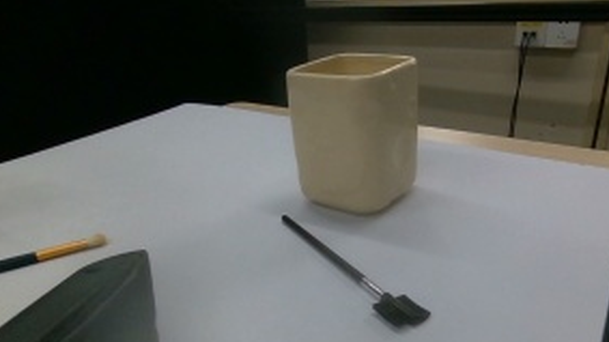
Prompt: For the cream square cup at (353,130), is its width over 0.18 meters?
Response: No

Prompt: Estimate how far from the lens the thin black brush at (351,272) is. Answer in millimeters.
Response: ~305 millimeters

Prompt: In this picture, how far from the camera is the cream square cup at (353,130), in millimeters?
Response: ~334 millimeters

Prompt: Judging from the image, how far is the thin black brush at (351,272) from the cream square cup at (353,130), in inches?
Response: ~4.1 inches

